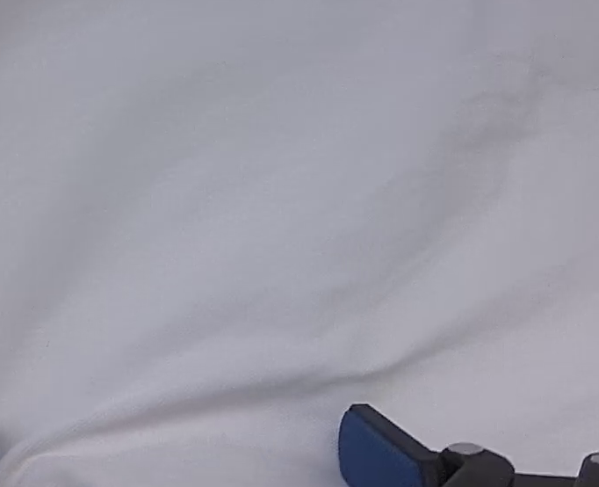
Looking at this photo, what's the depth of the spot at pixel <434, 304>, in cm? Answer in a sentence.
The spot at pixel <434, 304> lies at roughly 20.1 centimetres from the camera.

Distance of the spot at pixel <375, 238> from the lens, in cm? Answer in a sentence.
Relative to the camera, the spot at pixel <375, 238> sits at a depth of 20.9 centimetres.

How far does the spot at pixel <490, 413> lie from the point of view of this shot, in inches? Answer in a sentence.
The estimated depth of the spot at pixel <490, 413> from the camera is 7.3 inches.

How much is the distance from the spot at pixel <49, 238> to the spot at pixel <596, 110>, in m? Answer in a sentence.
The spot at pixel <49, 238> and the spot at pixel <596, 110> sit about 0.237 metres from each other.

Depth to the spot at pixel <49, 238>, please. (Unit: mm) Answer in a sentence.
The spot at pixel <49, 238> lies at roughly 191 millimetres from the camera.

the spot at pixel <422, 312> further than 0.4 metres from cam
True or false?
false

